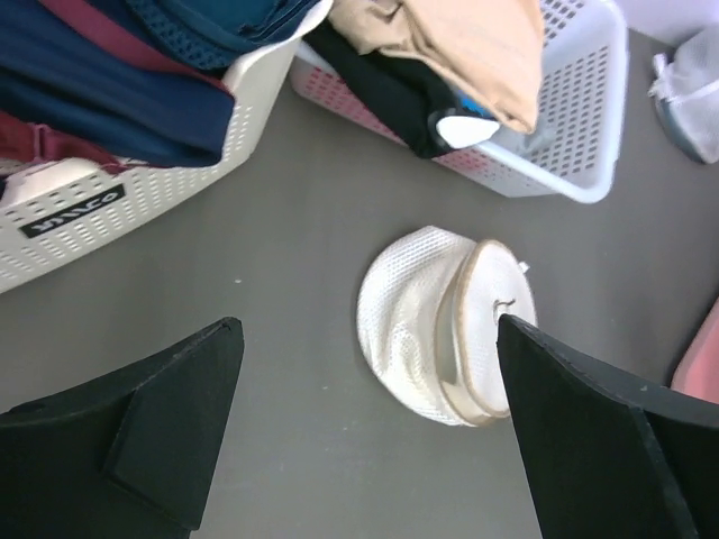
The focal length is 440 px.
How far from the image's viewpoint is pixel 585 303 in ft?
1.699

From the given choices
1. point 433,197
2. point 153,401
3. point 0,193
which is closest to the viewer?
point 153,401

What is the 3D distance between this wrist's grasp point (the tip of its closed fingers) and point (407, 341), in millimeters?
244

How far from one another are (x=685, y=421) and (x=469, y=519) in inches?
16.28

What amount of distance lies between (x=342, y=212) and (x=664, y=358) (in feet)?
1.475

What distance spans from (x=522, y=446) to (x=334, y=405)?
0.281m

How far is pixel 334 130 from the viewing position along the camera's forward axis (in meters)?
0.441

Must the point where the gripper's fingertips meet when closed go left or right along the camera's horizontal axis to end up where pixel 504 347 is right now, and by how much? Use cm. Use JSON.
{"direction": "right", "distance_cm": 4.4}

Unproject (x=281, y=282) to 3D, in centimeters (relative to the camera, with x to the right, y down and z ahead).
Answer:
(-7.5, 1.1, 39.2)

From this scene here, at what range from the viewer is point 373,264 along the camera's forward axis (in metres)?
0.418

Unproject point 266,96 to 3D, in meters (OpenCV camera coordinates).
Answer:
(-0.064, -0.114, 0.286)

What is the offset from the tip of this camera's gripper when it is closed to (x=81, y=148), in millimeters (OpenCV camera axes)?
(-123, -71, 37)

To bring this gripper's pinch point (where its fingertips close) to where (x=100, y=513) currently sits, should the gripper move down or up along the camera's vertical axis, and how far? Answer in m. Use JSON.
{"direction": "down", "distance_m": 0.022}

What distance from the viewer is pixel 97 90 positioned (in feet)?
0.539

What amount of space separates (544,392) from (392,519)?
1.106 ft

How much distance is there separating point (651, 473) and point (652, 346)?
0.574 metres

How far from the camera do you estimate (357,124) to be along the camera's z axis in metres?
0.452

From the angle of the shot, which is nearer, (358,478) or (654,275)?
(358,478)

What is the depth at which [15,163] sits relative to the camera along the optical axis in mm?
188

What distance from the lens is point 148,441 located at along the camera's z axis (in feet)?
0.288

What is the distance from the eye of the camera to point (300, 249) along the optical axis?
40.4 centimetres

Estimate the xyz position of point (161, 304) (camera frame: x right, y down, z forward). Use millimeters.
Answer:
(-165, 28, 353)

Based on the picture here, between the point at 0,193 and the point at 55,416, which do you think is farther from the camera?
the point at 0,193

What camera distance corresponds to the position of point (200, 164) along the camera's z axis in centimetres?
19.7

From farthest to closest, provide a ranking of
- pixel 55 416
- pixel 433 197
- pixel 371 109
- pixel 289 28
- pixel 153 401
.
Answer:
1. pixel 433 197
2. pixel 371 109
3. pixel 289 28
4. pixel 153 401
5. pixel 55 416

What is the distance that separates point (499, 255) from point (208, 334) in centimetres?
34.0
